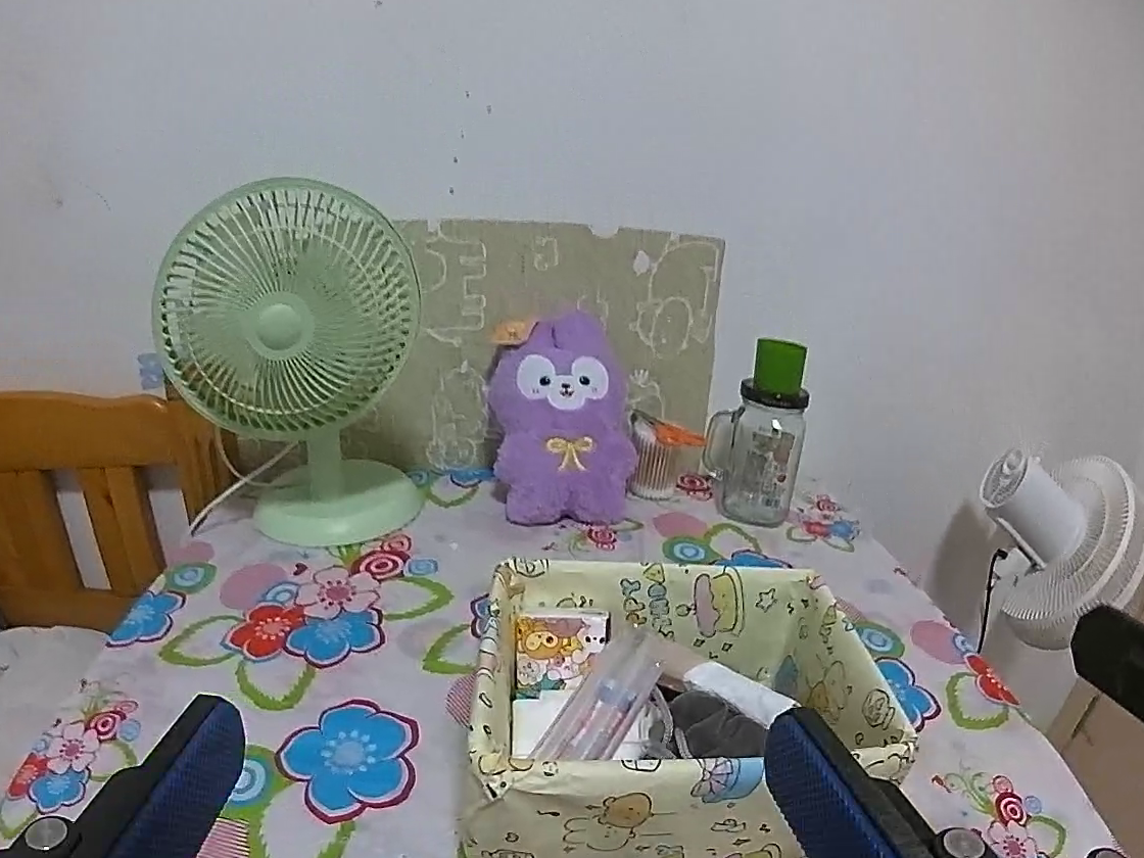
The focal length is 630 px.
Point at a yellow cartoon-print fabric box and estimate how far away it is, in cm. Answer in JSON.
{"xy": [709, 818], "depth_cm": 22.7}
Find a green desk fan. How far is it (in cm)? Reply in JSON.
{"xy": [299, 366], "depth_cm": 45.1}
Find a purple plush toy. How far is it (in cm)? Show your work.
Pixel: (565, 425)
Edges: (500, 428), (626, 413)
Apparent span = √((626 − 500)² + (428 − 413)²) = 127 px
Real span ≈ 12.6 cm
Distance from the camera = focal length × real span / apparent span = 630 × 12.6 / 127 = 62.5 cm
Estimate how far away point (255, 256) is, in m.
0.411
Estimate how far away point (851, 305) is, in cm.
65.0
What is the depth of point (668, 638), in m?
0.362
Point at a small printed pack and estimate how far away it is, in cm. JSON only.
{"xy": [562, 651], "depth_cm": 33.4}
